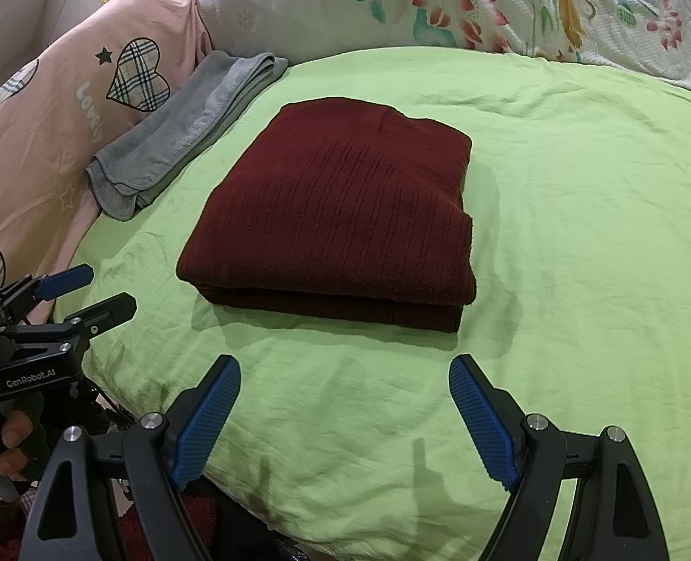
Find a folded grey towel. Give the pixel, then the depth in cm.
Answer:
(187,136), 48.8 cm

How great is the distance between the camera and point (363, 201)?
0.657 ft

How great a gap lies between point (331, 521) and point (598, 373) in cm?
18.8

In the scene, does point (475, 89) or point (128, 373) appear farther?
point (475, 89)

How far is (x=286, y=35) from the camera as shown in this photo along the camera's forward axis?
530 millimetres

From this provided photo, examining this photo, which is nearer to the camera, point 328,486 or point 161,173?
point 328,486

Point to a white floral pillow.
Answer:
[448,1]

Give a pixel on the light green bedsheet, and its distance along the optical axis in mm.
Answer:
(598,226), 194 mm

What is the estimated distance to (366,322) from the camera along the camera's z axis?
0.217 metres

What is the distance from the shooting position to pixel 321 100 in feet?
1.052

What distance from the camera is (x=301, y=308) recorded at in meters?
0.228

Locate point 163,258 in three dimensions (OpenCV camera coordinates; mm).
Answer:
(-229, -27, 339)

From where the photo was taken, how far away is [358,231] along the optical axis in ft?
0.631

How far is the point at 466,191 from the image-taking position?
0.900ft

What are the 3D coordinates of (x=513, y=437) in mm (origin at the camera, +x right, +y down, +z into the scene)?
(47, 44, 69)

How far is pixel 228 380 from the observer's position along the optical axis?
105 mm

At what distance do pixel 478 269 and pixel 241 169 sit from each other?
21.7 centimetres

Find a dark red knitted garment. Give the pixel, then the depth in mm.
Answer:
(348, 216), 197 mm

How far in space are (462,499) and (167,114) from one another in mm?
844

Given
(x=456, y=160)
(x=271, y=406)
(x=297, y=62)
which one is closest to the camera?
(x=271, y=406)

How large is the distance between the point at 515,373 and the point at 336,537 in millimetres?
152
